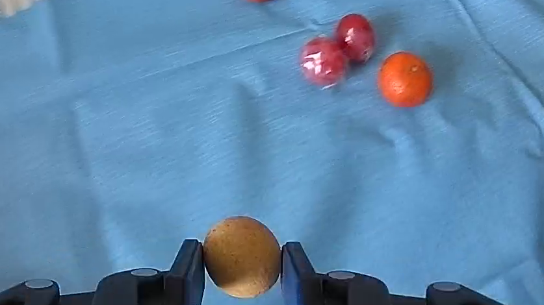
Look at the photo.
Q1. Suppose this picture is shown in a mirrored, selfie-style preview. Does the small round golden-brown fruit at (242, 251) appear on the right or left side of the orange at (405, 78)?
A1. right

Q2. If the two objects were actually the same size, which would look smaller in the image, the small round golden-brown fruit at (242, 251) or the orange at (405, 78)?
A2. the orange

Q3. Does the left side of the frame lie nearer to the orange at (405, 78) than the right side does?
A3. no

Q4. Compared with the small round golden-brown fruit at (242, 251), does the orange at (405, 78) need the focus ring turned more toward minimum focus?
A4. no

